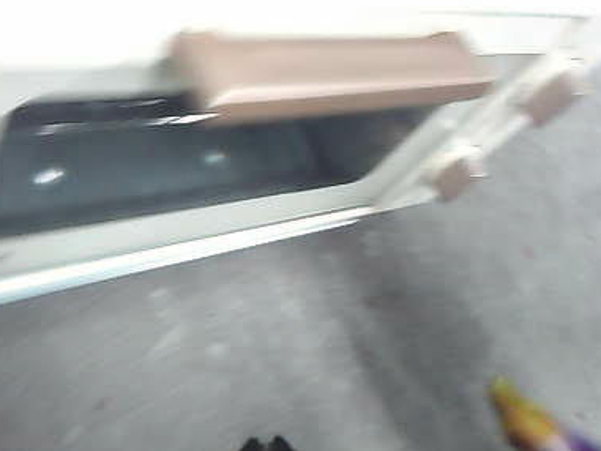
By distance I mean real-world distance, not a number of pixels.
[INFO] the spot at pixel [87, 391] to the spot at pixel [562, 210] straight line: 46.0cm
[INFO] the spot at pixel [466, 19] to the spot at pixel [204, 331] dist: 20.6cm
[INFO] camera depth of the spot at pixel [204, 331]: 38.9cm
[INFO] spatial distance the spot at pixel [3, 339] to the spot at pixel [133, 379]: 6.5cm
